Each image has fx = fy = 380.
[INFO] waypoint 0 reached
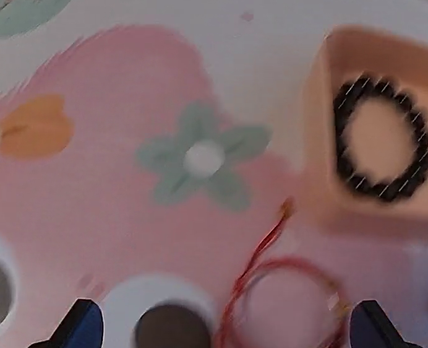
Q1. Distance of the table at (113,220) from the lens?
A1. approx. 20.3 centimeters

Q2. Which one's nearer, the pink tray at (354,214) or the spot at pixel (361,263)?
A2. the pink tray at (354,214)

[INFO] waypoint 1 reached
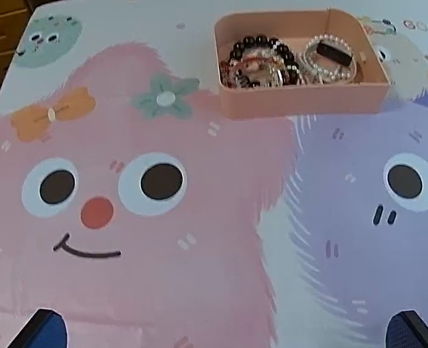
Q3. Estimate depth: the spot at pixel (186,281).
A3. approx. 32.0 centimeters

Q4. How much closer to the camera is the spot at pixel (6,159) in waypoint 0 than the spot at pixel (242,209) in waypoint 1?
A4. 13.7 centimeters

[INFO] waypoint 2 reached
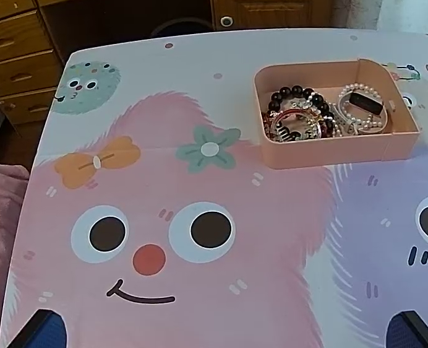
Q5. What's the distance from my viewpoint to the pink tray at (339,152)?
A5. approx. 40.1 centimeters

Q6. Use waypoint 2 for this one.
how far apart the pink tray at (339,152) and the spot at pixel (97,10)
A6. approx. 117.1 centimeters

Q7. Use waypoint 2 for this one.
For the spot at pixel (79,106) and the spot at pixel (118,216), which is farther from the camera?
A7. the spot at pixel (79,106)

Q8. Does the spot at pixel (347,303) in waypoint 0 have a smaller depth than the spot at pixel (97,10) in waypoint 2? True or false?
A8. true

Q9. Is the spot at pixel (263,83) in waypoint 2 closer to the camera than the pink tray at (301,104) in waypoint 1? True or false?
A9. false

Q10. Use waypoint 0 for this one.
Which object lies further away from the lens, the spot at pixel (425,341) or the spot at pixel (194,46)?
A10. the spot at pixel (194,46)

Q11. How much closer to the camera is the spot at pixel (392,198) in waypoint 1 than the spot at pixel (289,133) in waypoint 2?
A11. 8.3 centimeters

